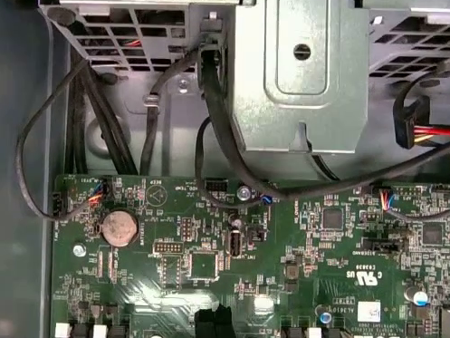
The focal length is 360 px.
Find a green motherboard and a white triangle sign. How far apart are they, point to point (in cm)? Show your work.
Green motherboard: at (196, 263), depth ≈ 20.7 cm
White triangle sign: at (157, 193), depth ≈ 20.9 cm
Offset across the image ≈ 4.6 cm
Depth offset = 20.9 - 20.7 = 0.2 cm
Total distance = √(offset across the image² + depth offset²) = √(4.6² + 0.2²) = 4.6 cm
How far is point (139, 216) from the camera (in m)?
0.209
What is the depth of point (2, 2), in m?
0.152
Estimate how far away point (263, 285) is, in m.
0.207
